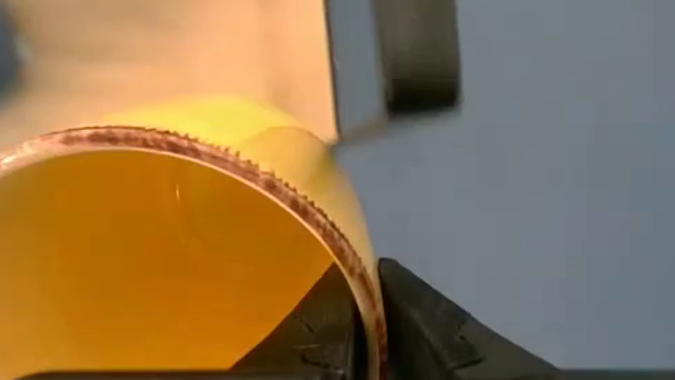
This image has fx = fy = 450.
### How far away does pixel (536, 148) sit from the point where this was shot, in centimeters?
24.5 cm.

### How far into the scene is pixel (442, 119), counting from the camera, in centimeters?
24.1 cm.

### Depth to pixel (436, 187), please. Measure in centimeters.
24.3 cm.

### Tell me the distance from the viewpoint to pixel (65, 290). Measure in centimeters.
11.1 cm.

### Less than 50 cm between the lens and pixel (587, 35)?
Yes.

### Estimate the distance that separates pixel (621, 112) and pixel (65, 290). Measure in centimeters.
27.1 cm.

